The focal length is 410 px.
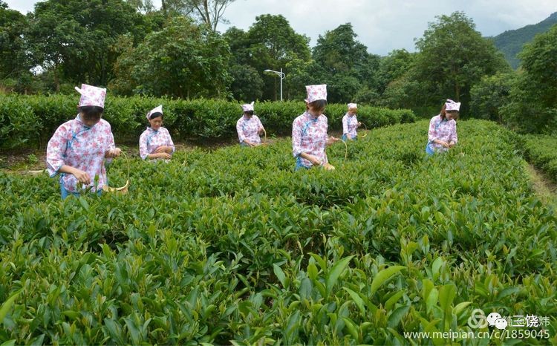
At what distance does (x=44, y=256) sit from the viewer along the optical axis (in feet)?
7.18

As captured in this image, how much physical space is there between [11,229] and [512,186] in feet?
13.3

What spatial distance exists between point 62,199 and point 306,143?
9.12 ft

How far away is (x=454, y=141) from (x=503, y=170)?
8.26ft

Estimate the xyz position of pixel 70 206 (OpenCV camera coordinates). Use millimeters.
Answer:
(-1560, 253, 3047)

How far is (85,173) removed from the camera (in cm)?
351

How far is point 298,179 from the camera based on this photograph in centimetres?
418

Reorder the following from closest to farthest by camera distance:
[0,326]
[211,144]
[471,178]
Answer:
[0,326] → [471,178] → [211,144]

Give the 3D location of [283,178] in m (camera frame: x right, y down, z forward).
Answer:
(0.05, 0.06, 4.29)

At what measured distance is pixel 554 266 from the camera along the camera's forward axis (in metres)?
2.07

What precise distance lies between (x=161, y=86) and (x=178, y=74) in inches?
35.1

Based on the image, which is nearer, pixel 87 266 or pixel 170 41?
pixel 87 266

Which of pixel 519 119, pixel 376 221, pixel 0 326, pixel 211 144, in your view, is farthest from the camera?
pixel 519 119

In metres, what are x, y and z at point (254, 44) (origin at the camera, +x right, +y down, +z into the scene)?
(-2.56, -13.65, 43.09)

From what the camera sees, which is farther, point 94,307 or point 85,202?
point 85,202

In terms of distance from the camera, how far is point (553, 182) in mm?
11016

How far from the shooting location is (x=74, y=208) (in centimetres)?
297

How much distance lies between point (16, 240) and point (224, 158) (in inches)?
160

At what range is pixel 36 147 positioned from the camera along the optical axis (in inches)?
375

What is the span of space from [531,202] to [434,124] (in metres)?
4.11

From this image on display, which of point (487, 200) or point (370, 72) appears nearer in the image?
point (487, 200)

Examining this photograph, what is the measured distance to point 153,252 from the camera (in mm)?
2146

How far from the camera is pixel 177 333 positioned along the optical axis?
5.05 feet
